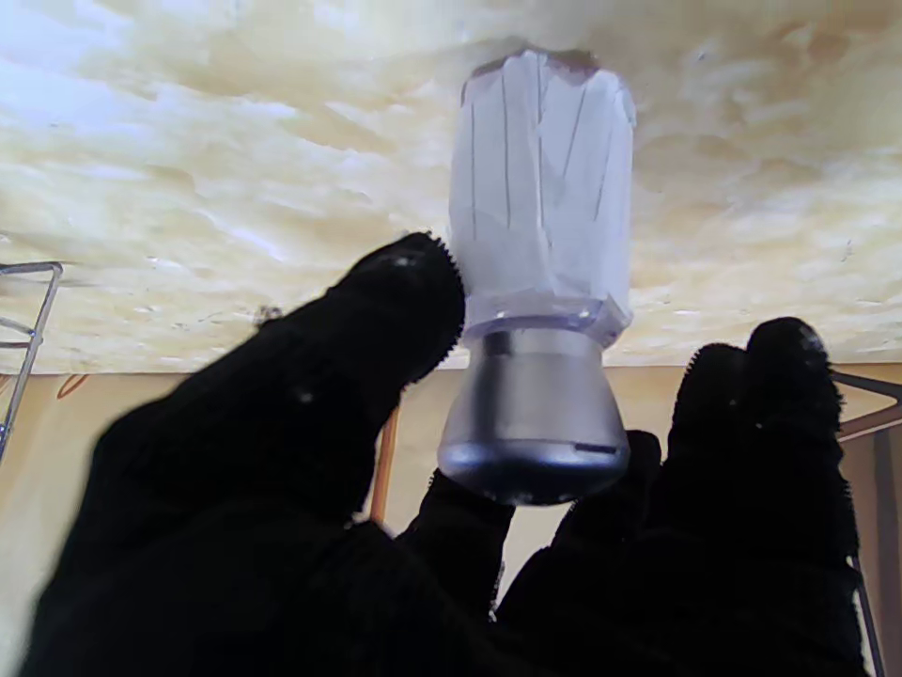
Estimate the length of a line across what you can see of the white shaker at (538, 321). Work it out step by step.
Actual span ≈ 9.2 cm
Endpoints: (531, 505), (549, 51)
Span in pixels = √((549 - 531)² + (505 - 51)²) = 454 px
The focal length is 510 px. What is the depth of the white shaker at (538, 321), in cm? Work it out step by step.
Depth = focal length × actual span / span in pixels = 510 × 9.2 / 454 = 10.3 cm
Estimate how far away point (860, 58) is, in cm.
11.0
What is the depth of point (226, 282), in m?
0.24
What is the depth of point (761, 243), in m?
0.19
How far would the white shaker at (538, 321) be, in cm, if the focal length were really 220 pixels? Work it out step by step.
Depth = focal length × actual span / span in pixels = 220 × 9.2 / 454 = 4.5 cm
